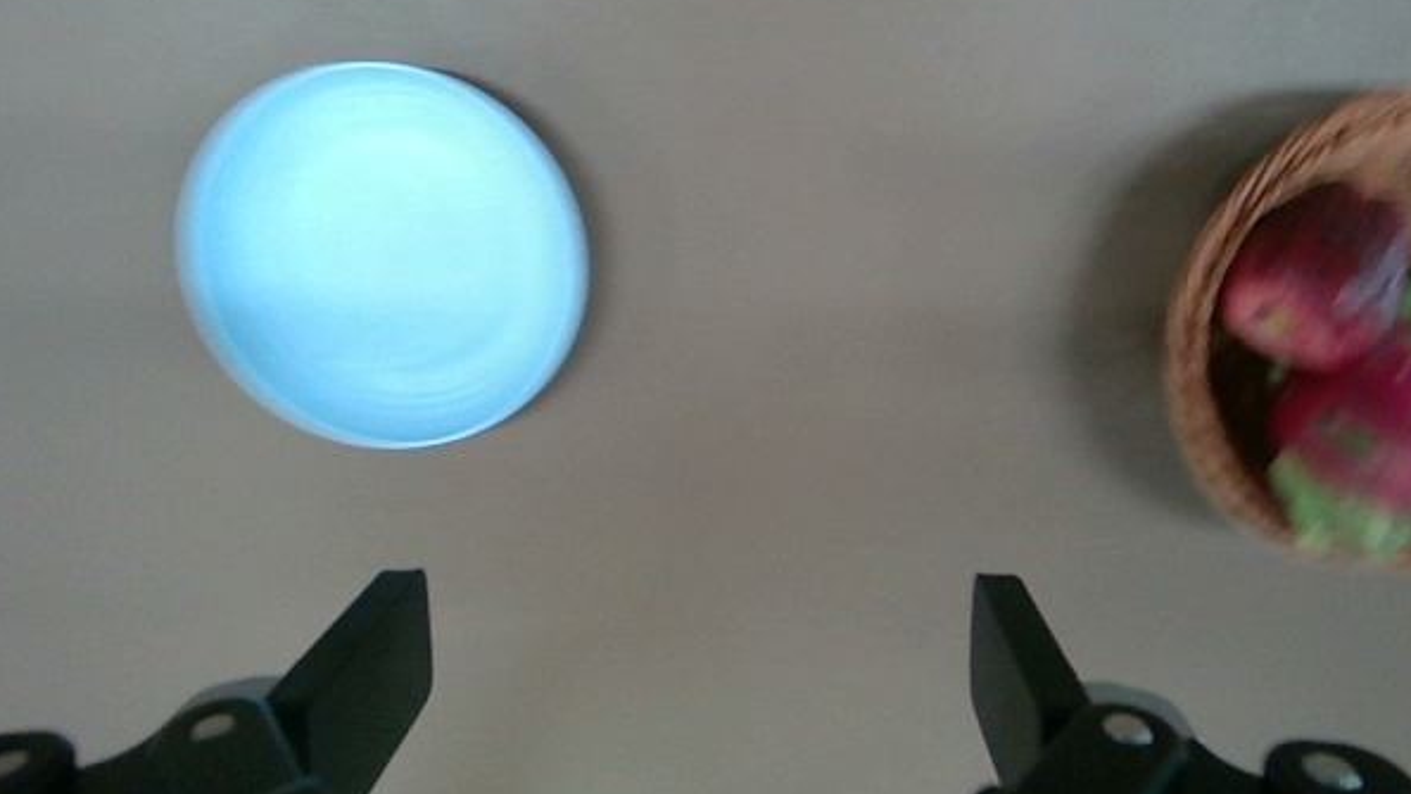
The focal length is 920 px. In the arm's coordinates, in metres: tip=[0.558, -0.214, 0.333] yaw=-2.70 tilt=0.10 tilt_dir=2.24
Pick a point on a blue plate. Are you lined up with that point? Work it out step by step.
Blue plate: pixel (383, 238)
Spot straight below the gripper: (724, 281)
Gap right in the picture: about -0.175 m
Gap up in the picture: about 0.027 m
Picture right, in the arm's axes = (cos(yaw), sin(yaw)) = (cos(-2.70), sin(-2.70)) = (-0.904, -0.427)
Picture up, in the arm's axes = (-sin(yaw), cos(yaw)) = (0.427, -0.904)
Move = gap right * picture right + gap up * picture up = -0.175 * (-0.904, -0.427) + 0.027 * (0.427, -0.904) = (0.170, 0.050) m
New position = tip + move = (0.558, -0.214) + (0.170, 0.050) = (0.728, -0.164) m
Distance to move = sqrt(0.170^2 + 0.050^2) = 0.177 m
Lined up (within 0.02 m)? 0.177 >= 0.02, so no
